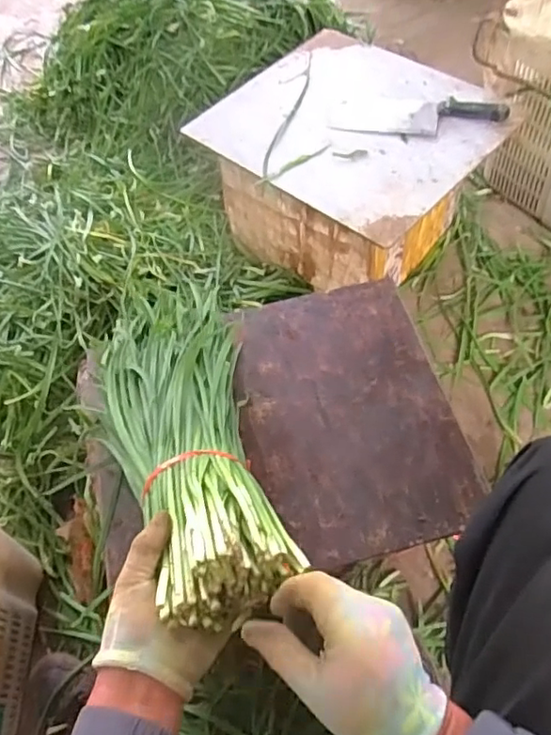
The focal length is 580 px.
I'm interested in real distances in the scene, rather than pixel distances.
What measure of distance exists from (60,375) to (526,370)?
81.1 centimetres

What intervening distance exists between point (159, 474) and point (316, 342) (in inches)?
13.03

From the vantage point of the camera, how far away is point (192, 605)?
0.436 meters

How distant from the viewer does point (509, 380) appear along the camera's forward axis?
102.1cm

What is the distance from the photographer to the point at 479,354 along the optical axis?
1.062 m

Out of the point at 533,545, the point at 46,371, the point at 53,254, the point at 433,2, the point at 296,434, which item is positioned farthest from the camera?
the point at 433,2

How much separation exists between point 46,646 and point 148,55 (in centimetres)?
125.6

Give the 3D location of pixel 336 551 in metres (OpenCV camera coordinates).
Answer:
(0.067, 0.205, 0.647)

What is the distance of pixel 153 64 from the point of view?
1.364 metres

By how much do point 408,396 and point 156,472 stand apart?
351 mm

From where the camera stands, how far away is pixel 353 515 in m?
0.666

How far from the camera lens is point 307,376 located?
0.764 m

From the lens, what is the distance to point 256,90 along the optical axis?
1.077 m

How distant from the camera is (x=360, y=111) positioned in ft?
3.261

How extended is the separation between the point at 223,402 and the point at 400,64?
0.769 m

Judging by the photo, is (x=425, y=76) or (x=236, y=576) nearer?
(x=236, y=576)

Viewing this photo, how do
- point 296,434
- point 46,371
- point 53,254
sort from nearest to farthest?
point 296,434
point 46,371
point 53,254

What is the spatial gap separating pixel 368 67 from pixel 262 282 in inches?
17.19

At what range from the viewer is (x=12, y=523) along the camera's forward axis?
94.2 cm

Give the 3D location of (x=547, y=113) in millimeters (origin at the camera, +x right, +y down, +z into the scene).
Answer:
(464, -433, 991)

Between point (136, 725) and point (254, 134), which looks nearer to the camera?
point (136, 725)

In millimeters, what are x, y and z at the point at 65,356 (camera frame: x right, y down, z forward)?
(-369, -19, 1020)
